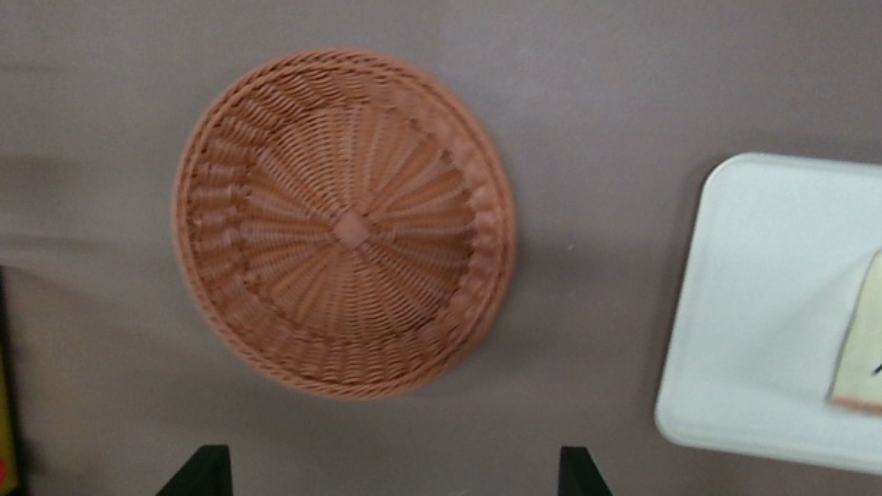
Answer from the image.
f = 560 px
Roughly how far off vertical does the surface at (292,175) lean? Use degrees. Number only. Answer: 88
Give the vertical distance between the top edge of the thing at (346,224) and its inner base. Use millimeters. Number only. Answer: 45
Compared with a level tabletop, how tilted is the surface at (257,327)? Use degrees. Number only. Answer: 57
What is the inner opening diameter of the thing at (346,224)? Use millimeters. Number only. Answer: 273
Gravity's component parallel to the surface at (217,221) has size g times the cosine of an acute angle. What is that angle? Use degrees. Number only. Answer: 33
